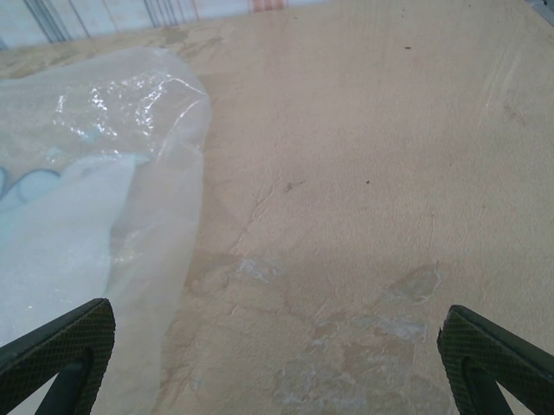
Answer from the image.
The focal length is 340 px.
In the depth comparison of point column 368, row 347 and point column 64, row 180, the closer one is point column 368, row 347.
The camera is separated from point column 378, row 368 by 0.139 m.
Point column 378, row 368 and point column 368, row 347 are 0.009 m apart.
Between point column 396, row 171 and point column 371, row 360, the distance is 0.109 m.
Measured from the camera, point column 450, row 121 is 0.222 m away.
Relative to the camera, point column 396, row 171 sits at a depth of 0.202 m.
